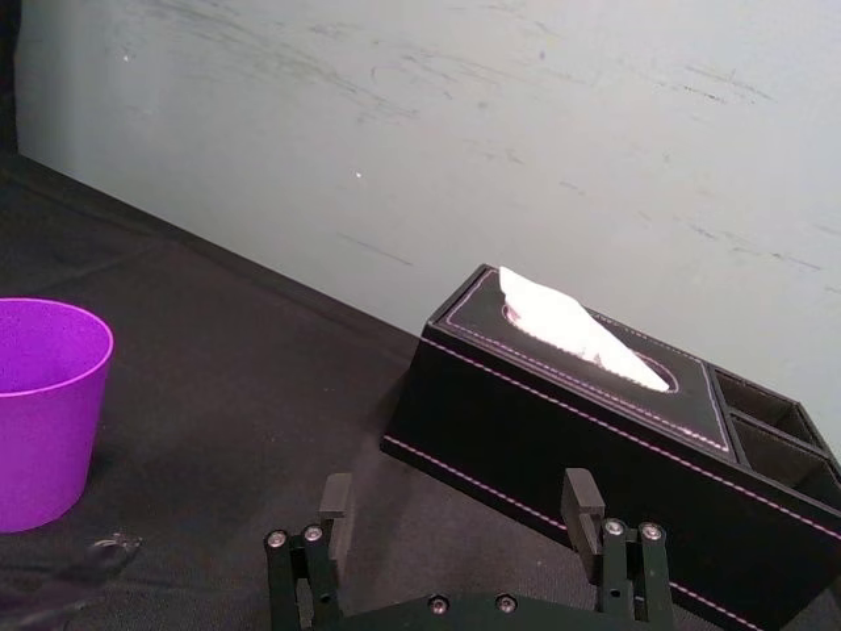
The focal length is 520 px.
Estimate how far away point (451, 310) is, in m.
0.297
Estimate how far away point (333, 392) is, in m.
0.353
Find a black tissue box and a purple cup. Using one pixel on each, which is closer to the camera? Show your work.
Black tissue box: at (591, 421), depth: about 26.4 cm
Purple cup: at (46, 406), depth: about 17.8 cm
Compare the depths: 17.8 < 26.4
Answer: purple cup
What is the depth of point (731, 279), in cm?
58.6
